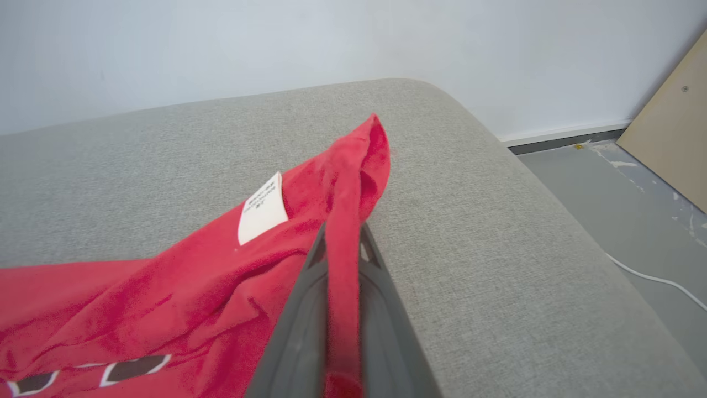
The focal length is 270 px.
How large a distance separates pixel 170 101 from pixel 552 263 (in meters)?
0.556

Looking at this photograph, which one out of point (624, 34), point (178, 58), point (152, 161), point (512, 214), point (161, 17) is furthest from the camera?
point (624, 34)

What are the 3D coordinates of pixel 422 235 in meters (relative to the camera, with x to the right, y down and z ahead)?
(0.049, 0.011, 0.194)

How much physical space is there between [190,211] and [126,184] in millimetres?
79

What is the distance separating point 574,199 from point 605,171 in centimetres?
18.3

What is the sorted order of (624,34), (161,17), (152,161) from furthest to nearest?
(624,34), (161,17), (152,161)

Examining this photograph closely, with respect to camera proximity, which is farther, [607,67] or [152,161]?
[607,67]

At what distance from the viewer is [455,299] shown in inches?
6.45

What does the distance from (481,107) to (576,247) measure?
1.579 feet

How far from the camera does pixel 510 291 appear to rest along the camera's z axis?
167 mm

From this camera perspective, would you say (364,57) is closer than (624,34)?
Yes

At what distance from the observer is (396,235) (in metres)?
0.193

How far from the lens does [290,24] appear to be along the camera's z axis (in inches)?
15.79

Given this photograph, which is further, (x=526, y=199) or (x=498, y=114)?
(x=498, y=114)

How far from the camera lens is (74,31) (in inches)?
13.53

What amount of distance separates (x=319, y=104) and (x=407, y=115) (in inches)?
4.17

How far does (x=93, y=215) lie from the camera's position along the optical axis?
20.5cm

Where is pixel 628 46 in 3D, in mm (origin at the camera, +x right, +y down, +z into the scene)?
(607, -383, 558)

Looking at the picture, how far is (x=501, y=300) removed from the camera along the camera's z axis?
16.4 cm

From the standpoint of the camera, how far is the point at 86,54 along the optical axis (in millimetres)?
366

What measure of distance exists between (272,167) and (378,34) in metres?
0.342

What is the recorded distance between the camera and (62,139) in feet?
0.959

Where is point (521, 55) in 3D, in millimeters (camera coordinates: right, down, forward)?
(325, -319, 511)
